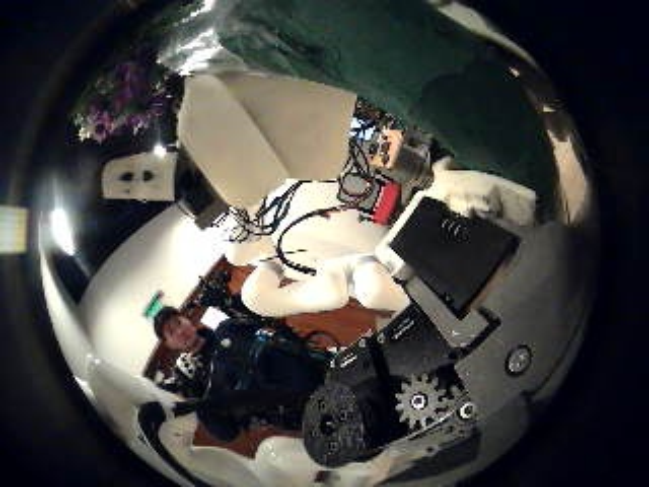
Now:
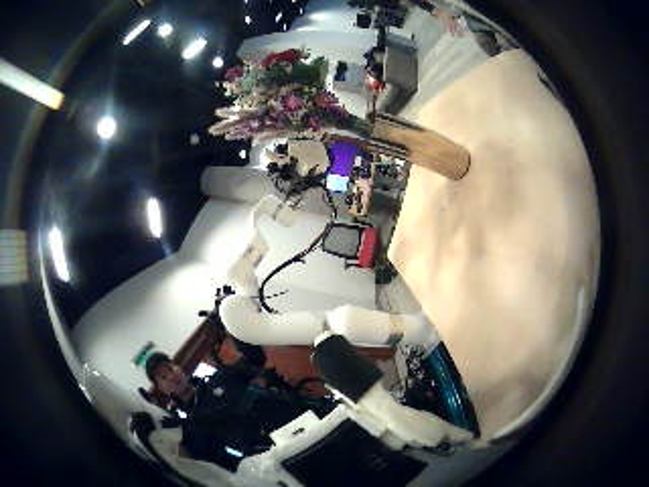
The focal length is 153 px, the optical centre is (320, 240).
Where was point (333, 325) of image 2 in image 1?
[361, 286]
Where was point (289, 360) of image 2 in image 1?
hidden
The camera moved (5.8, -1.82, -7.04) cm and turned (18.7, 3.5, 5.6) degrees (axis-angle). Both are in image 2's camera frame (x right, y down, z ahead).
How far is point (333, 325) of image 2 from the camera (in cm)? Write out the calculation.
In image 1: (361, 286)
Lens distortion: too large to triangulate
Depth ≈ 37.5 cm
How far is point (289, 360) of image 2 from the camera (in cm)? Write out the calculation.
In image 1: hidden, so can't triangulate
Depth ≈ 144.4 cm
